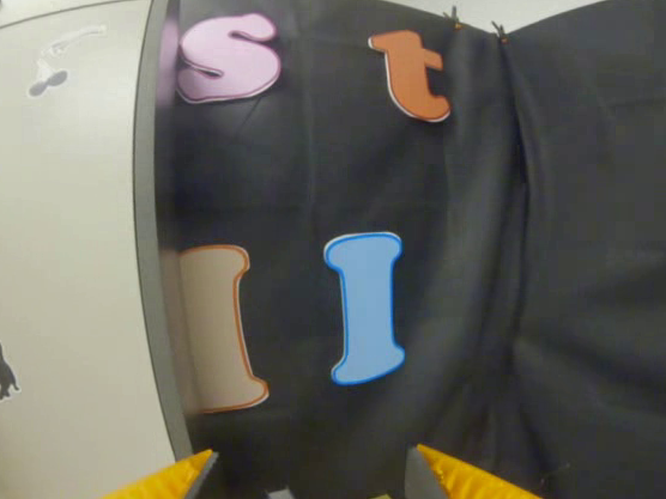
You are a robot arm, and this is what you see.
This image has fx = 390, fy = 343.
Query: Please tell me the depth of pixel (494, 138) as seen from the camera. Answer in a sentence.
Result: Judging by eye, pixel (494, 138) is 0.790 metres from the camera.
Query: Please tell me the depth of pixel (394, 318) as seen from the camera. Answer in a sentence.
Result: Judging by eye, pixel (394, 318) is 0.714 metres from the camera.
Query: Please tell me the depth of pixel (485, 198) as seen from the camera. Answer in a sentence.
Result: Judging by eye, pixel (485, 198) is 0.767 metres from the camera.
Query: Please tell me the depth of pixel (370, 365) as seen from the camera. Answer in a sentence.
Result: Judging by eye, pixel (370, 365) is 0.694 metres from the camera.
Query: Please tell me the depth of pixel (583, 169) as seen from the camera. Answer in a sentence.
Result: Judging by eye, pixel (583, 169) is 0.683 metres from the camera.
Query: Please tell me the depth of pixel (152, 381) as seen from the camera. Answer in a sentence.
Result: Judging by eye, pixel (152, 381) is 0.250 metres from the camera.
Query: At what distance from the camera does pixel (244, 446) appear? Answer in a sentence.
Result: Along the camera's viewing axis, pixel (244, 446) is 0.602 metres out.
